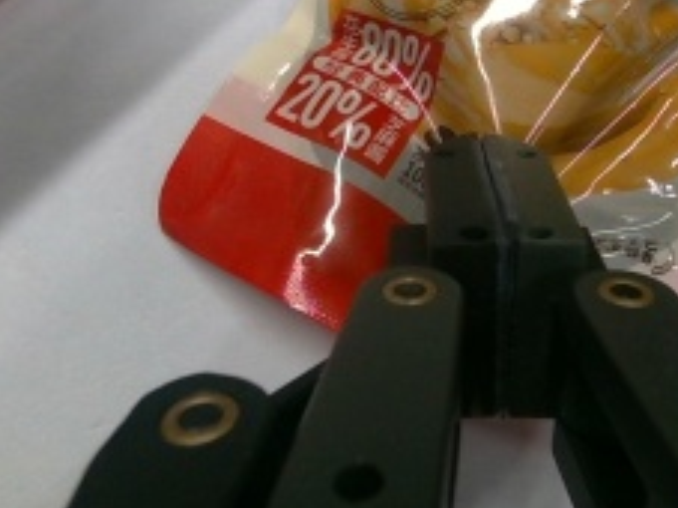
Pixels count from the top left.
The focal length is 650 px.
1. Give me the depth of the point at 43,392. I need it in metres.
0.107 m
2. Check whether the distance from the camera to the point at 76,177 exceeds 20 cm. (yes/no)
no
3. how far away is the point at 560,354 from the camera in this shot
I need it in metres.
0.075 m
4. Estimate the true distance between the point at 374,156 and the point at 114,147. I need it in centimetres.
4.8 cm
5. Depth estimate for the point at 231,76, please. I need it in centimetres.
12.2 cm
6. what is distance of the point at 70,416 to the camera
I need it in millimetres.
105 mm
